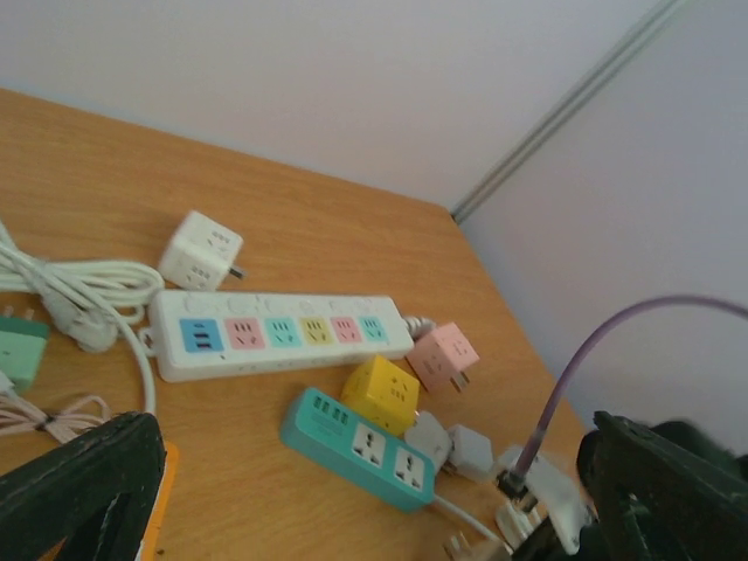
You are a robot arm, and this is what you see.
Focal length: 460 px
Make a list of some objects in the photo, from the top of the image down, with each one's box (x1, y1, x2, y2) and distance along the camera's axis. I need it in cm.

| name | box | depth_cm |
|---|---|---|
| white power plug | [158, 210, 244, 291] | 42.1 |
| white coiled power cord | [0, 221, 164, 414] | 36.6 |
| white power strip | [140, 290, 414, 382] | 39.2 |
| green plug adapter | [0, 317, 50, 394] | 31.3 |
| teal power strip | [280, 388, 435, 512] | 41.1 |
| white power plug | [404, 411, 452, 471] | 50.4 |

